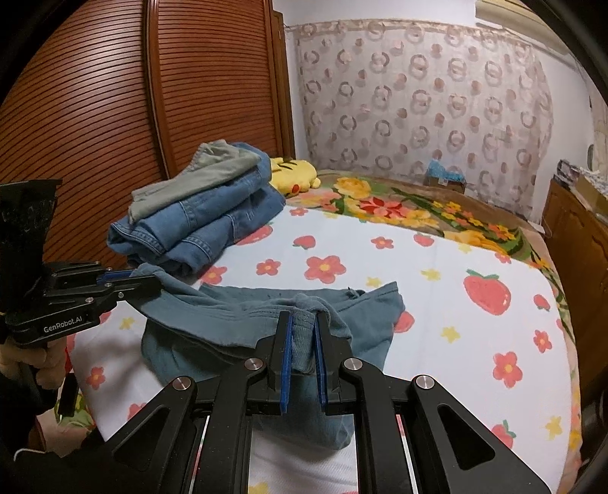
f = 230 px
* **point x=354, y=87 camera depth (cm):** 168
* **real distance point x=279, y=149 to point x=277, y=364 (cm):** 150
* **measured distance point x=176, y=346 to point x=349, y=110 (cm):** 228
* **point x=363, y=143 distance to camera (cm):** 196
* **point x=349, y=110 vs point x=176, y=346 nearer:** point x=176, y=346
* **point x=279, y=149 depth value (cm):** 137
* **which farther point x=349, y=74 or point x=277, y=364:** point x=349, y=74
